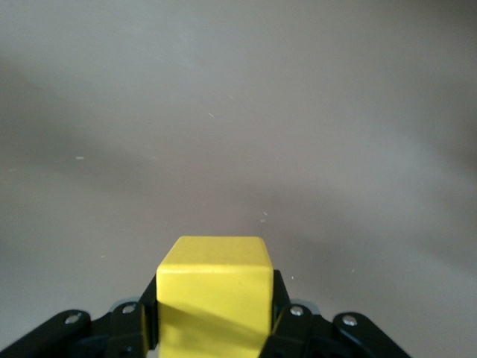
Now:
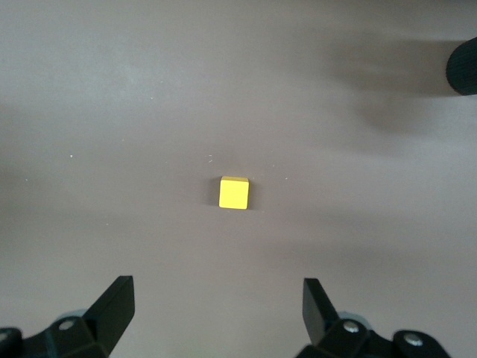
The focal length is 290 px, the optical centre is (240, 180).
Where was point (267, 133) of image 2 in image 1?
[352, 206]
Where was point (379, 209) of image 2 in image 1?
[460, 341]
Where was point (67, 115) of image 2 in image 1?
[85, 100]
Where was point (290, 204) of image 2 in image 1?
[347, 301]
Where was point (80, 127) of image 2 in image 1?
[99, 122]
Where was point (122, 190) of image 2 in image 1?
[133, 221]
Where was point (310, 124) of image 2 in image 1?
[412, 211]
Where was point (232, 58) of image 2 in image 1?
[340, 91]
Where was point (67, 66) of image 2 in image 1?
[102, 33]
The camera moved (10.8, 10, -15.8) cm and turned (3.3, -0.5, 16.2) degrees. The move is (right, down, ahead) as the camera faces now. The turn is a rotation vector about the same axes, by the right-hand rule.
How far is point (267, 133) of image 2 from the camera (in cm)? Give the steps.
Match in image 1: (352, 206)
Lens distortion: small
With the camera's turn undone = (352, 206) rotated by (-3.3, 0.5, -16.2) degrees = (360, 190)
Disparity in x = 360 - 267 = 93 px
Pixels from centre = 360 - 240 = 120 px
Depth = (focal length × move right - pixels from centre × move ahead) / disparity = (290 × 10.8 - 120 × (-15.8)) / 93 = (3132 - (-1896)) / 93 = 5028 / 93 = 54.1 cm
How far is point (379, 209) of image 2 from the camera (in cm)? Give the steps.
Match in image 1: (460, 341)
Lens distortion: small
With the camera's turn undone = (460, 341) rotated by (-3.3, 0.5, -16.2) degrees = (510, 293)
Disparity in x = 510 - 379 = 131 px
Pixels from centre = 510 - 240 = 270 px
Depth = (focal length × move right - pixels from centre × move ahead) / disparity = (290 × 10.8 - 270 × (-15.8)) / 131 = (3132 - (-4266)) / 131 = 7398 / 131 = 56.5 cm
